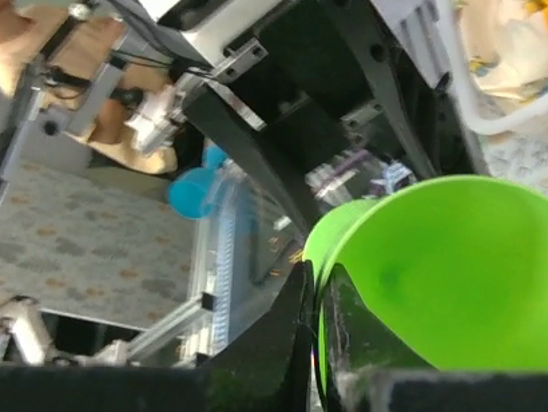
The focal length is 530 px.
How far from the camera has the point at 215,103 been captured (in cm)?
29.0

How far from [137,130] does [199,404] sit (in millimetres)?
1596

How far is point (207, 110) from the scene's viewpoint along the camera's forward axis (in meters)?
0.293

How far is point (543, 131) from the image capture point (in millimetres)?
453

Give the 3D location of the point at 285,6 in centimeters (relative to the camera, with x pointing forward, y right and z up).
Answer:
(27.2, 0.6, 10.4)

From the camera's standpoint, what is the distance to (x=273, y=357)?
0.259 ft

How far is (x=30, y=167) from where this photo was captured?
7.883ft

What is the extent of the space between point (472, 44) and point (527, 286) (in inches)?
16.45

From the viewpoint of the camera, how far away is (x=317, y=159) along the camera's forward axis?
0.343 metres

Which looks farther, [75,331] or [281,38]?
[75,331]

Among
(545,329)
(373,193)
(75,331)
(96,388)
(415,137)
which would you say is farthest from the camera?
(75,331)

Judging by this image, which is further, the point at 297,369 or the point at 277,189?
the point at 277,189

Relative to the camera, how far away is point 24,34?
155.4 cm

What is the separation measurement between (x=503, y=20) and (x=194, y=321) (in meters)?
0.662

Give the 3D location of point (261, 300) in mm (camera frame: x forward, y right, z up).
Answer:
(788, -17, -140)

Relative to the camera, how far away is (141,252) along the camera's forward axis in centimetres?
242.7

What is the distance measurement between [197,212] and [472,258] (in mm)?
855
